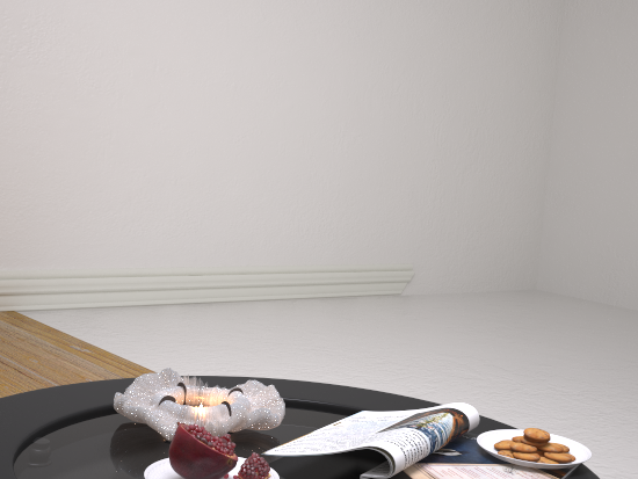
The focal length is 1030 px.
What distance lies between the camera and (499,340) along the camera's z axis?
4966mm

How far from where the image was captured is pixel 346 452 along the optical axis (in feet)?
4.91

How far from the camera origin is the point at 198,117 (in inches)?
202

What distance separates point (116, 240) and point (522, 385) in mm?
2053

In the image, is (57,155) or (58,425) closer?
(58,425)

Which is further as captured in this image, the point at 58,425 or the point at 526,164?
the point at 526,164

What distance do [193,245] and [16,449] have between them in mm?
3837

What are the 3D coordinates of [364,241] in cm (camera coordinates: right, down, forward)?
(27, 1, 594)

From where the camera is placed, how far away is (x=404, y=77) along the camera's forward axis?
5.97 metres

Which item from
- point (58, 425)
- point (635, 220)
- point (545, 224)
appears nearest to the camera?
point (58, 425)

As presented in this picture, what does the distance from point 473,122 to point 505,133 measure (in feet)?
1.04

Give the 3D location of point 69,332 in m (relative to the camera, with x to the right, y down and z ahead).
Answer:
(-1.03, 0.38, 4.35)

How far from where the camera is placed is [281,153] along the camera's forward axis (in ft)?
18.0

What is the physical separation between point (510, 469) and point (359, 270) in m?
4.49

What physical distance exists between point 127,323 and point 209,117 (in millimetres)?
1144

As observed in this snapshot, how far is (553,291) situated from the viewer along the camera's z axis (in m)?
6.90

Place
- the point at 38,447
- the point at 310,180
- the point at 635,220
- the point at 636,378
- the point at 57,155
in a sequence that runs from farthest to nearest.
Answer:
the point at 635,220, the point at 310,180, the point at 57,155, the point at 636,378, the point at 38,447

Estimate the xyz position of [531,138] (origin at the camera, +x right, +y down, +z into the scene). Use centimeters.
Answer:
(142, -67, 678)

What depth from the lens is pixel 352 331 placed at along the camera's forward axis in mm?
4896

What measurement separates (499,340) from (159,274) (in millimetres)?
1685

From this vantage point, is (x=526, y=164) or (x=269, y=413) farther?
(x=526, y=164)

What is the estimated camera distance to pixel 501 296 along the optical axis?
652cm

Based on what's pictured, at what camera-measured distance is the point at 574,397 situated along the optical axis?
390cm
